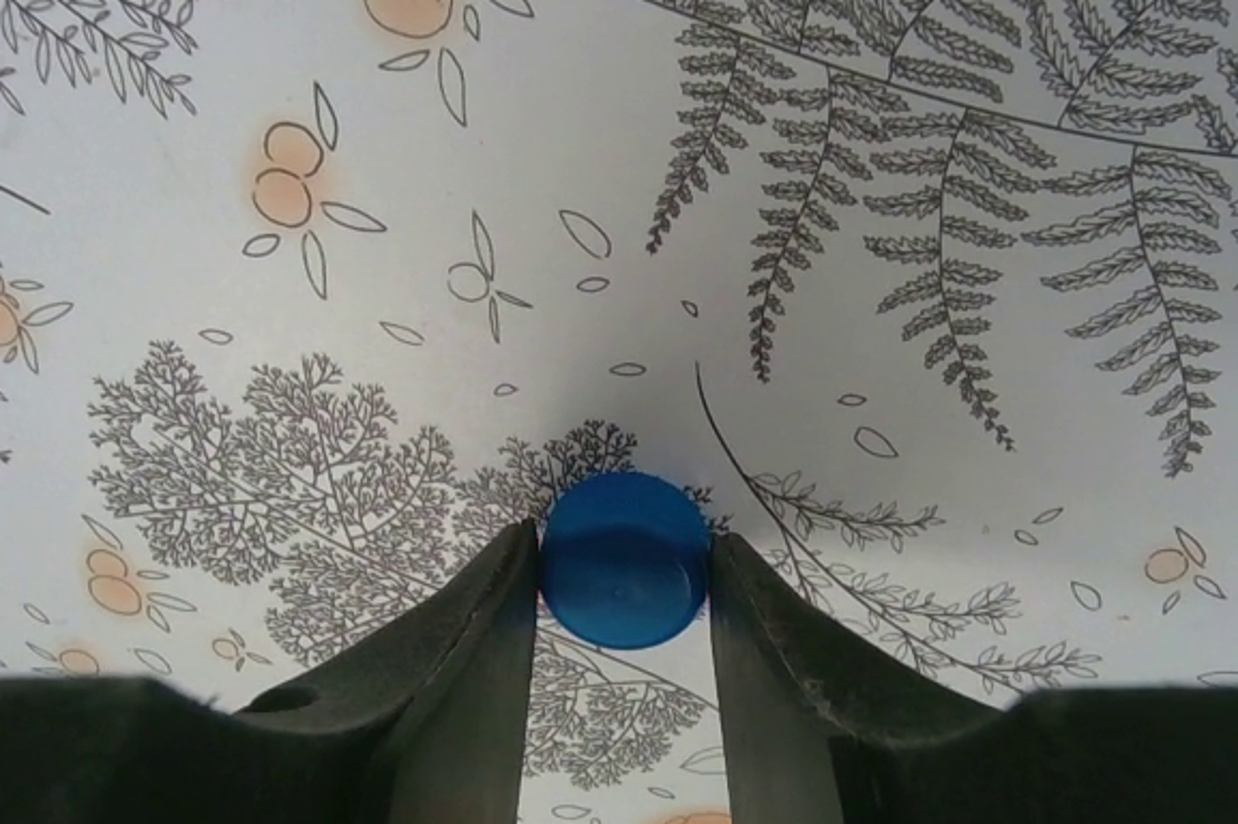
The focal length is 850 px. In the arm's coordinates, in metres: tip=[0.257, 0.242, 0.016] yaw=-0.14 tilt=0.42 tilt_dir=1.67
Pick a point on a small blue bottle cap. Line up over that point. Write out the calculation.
Small blue bottle cap: at (625, 571)
Spot straight below the gripper: (623, 545)
Offset right in the image ≈ 0.002 m
Offset up in the image ≈ 0.001 m
Image right, in the arm's axes = (cos(yaw), sin(yaw)) = (cos(-0.14), sin(-0.14)) = (0.990, -0.140)
Image up, in the arm's axes = (-sin(yaw), cos(yaw)) = (0.140, 0.990)
Move = offset right · image right + offset up · image up = 0.002 · (0.990, -0.140) + 0.001 · (0.140, 0.990) = (0.002, 0.001) m
Goal = tip + move = (0.257, 0.242) + (0.002, 0.001) = (0.259, 0.243) m
Length of the move = √(0.002² + 0.001²) = 0.002 m
Lined up before the move (within 0.02 m)? 0.002 < 0.02, so yes
